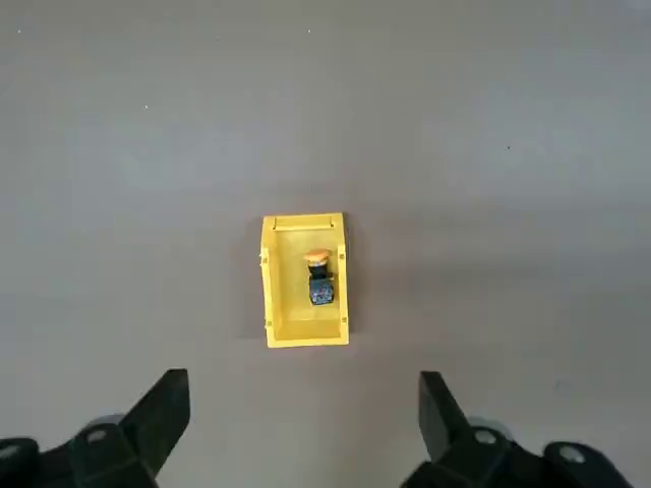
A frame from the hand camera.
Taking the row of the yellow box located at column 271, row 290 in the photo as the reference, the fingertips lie below it.
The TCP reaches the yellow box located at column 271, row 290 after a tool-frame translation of 3.0 in left, 2.2 in down and 15.2 in forward.
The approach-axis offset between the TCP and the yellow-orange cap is 17.0 in.
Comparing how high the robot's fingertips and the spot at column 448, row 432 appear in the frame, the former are higher.
